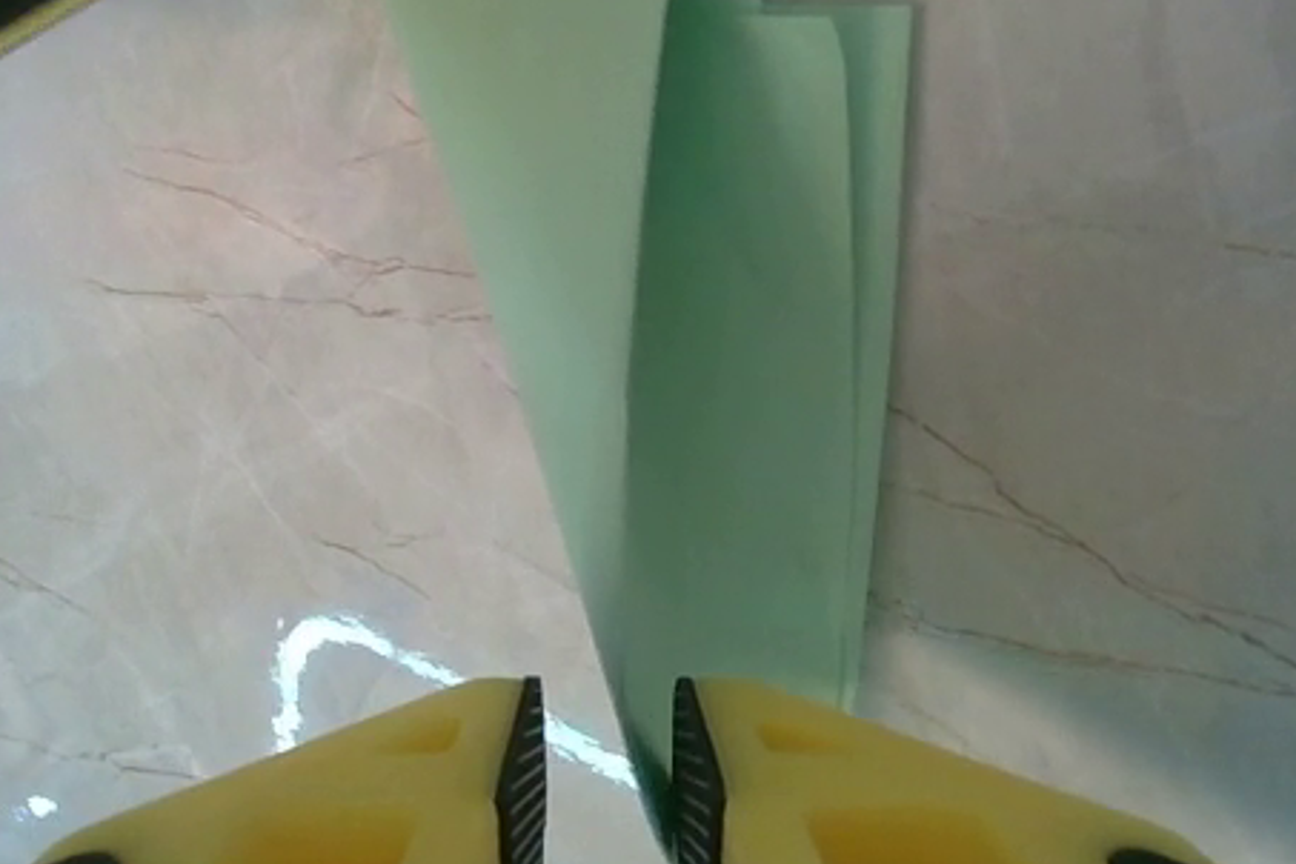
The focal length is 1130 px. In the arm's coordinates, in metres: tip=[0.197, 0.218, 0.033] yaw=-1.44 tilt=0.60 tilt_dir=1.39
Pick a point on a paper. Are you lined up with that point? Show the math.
Paper: at (670, 150)
Spot straight below the gripper: (738, 603)
Gap right in the image: about -0.007 m
Gap up in the image: about 0.044 m
Image right, in the arm's axes = (cos(yaw), sin(yaw)) = (cos(-1.44), sin(-1.44)) = (0.130, -0.991)
Image up, in the arm's axes = (-sin(yaw), cos(yaw)) = (0.991, 0.130)
Move = gap right * image right + gap up * image up = -0.007 * (0.130, -0.991) + 0.044 * (0.991, 0.130) = (0.043, 0.013) m
Target = tip + move = (0.197, 0.218) + (0.043, 0.013) = (0.240, 0.231) m
Distance to move = sqrt(0.043^2 + 0.013^2) = 0.045 m
Lined up (within 0.02 m)? 0.045 >= 0.02, so no
